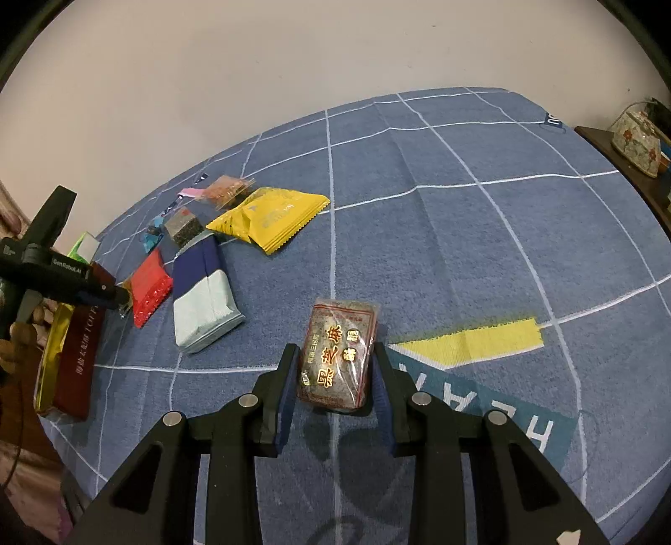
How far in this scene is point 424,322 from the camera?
0.422 ft

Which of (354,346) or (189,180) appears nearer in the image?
(354,346)

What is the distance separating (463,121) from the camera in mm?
237

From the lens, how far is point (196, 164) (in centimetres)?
44.2

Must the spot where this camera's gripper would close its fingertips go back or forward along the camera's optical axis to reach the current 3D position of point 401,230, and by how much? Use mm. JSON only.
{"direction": "forward", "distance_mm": 40}

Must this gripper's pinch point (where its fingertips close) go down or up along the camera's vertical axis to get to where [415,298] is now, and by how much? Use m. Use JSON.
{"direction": "up", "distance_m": 0.029}

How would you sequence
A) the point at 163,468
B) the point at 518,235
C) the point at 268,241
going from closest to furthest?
the point at 163,468, the point at 518,235, the point at 268,241

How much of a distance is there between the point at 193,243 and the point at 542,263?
11.12 inches

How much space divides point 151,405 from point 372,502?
0.173 metres

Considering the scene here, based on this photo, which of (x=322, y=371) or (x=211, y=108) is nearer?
(x=322, y=371)

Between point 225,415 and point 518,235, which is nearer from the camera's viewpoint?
point 225,415

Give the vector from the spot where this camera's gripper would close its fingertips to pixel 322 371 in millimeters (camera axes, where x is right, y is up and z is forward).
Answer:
(-6, -1, -22)

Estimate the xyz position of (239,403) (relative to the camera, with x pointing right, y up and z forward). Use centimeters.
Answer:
(-3.1, -3.9, 7.5)

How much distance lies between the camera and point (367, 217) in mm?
186

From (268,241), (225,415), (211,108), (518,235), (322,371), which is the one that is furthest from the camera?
(211,108)

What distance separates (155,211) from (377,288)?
0.439m

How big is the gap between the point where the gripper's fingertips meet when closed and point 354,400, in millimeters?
32

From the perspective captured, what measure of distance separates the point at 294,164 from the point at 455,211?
0.638 feet

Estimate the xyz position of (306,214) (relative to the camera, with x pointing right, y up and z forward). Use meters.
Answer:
(-0.022, 0.057, 0.201)

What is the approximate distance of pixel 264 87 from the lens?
1.097ft

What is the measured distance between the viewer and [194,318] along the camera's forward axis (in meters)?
0.162

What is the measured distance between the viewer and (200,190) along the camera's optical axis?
0.338 metres

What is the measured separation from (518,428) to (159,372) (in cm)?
22.8

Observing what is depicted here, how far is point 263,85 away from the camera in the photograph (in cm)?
33.1

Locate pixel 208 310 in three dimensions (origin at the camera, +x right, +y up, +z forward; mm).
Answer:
(-86, -17, 162)

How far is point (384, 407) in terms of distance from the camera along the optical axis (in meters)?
0.081

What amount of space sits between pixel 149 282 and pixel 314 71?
394 mm
